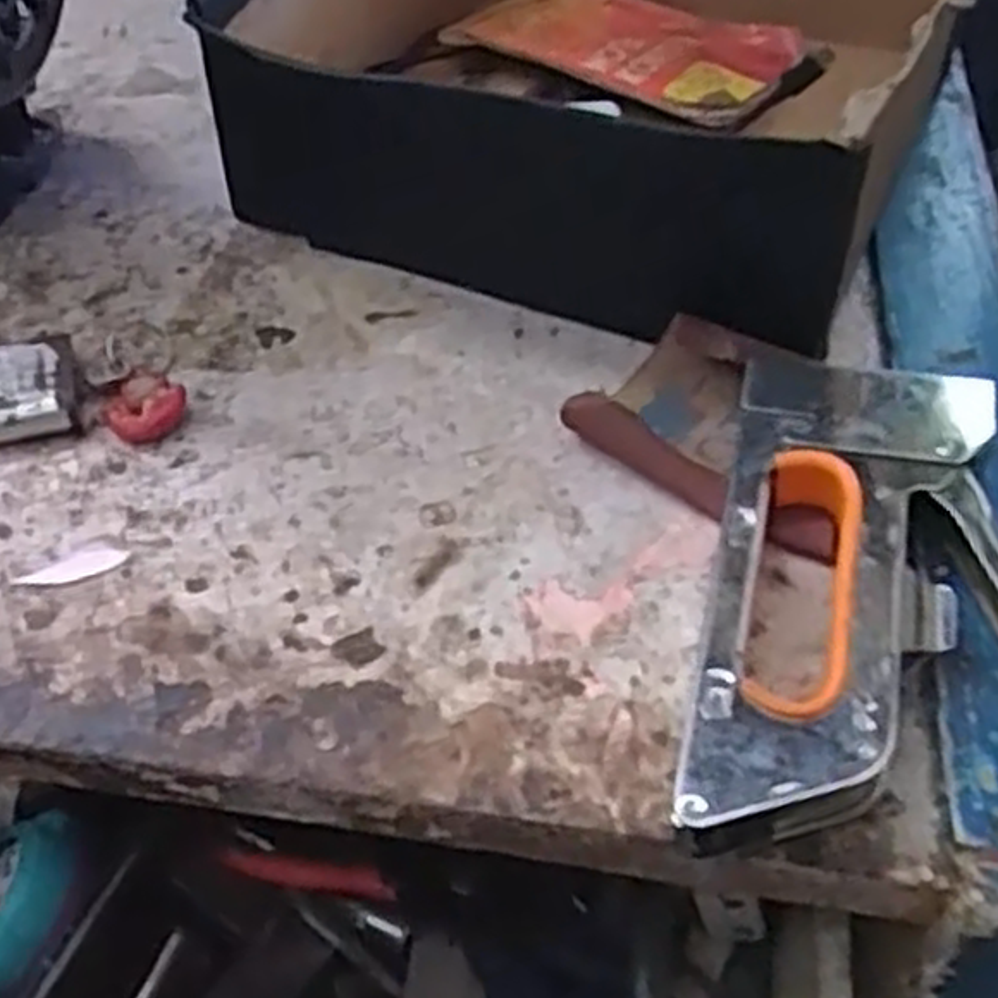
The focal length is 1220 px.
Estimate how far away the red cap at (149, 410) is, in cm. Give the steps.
Opposite edges: (101, 410), (187, 410)
Physical span: about 3.2 cm
Span in the image = 187 - 101 = 86 px
Depth = focal length * physical span / span in the image = 1220 * 3.2 / 86 = 45.4 cm
